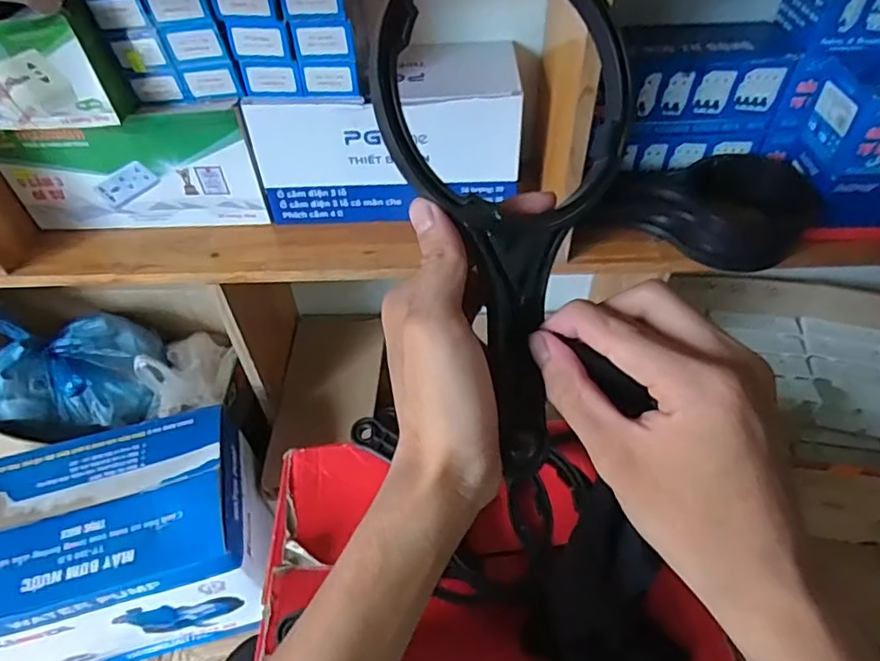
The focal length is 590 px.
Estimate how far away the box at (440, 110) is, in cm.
67.1
